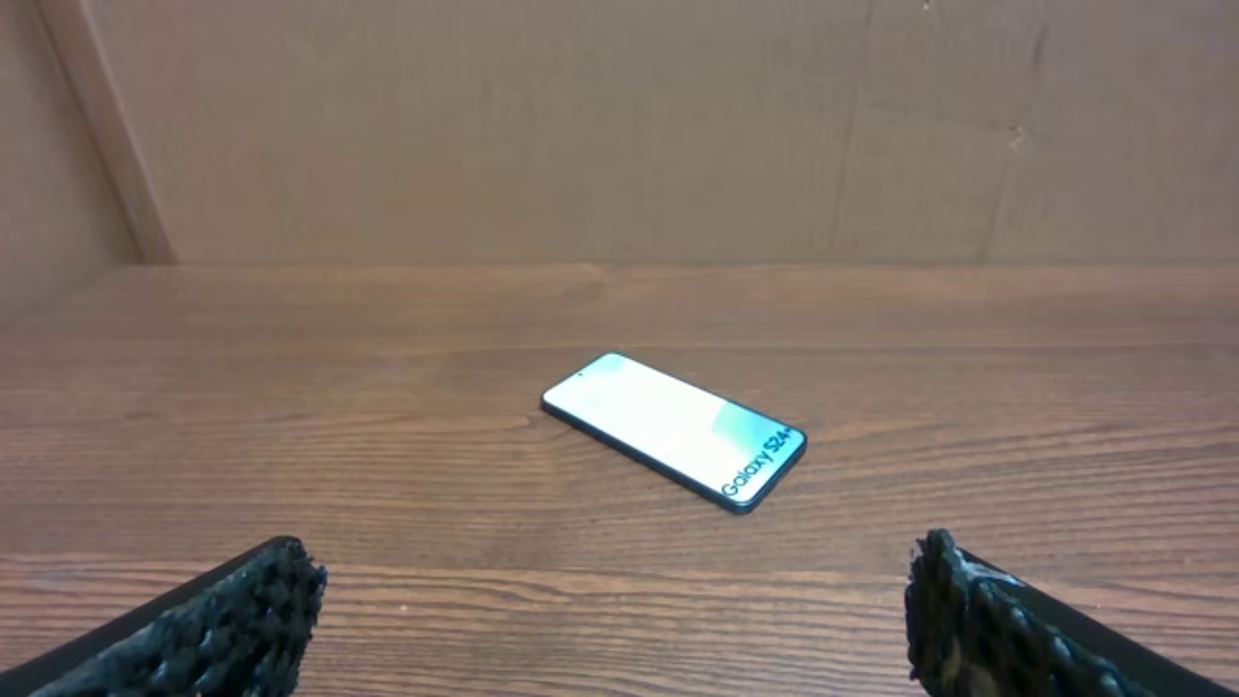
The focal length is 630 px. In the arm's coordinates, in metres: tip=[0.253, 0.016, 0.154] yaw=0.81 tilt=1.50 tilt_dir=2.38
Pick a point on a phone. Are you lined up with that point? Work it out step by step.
Phone: pixel (694, 434)
Going straight down, the gripper lands: below the image
Error right in the image ≈ 0.042 m
Error up in the image ≈ 0.236 m
Image right, in the arm's axes = (cos(yaw), sin(yaw)) = (cos(0.81), sin(0.81)) = (0.689, 0.724)
Image up, in the arm's axes = (-sin(yaw), cos(yaw)) = (-0.724, 0.689)
Move = error right × image right + error up × image up = 0.042 × (0.689, 0.724) + 0.236 × (-0.724, 0.689) = (-0.142, 0.193) m
Target = tip + move = (0.253, 0.016) + (-0.142, 0.193) = (0.111, 0.209) m
Length of the move = √((-0.142)² + 0.193²) = 0.240 m
Lined up (within 0.02 m)? 0.240 ≥ 0.02, so no
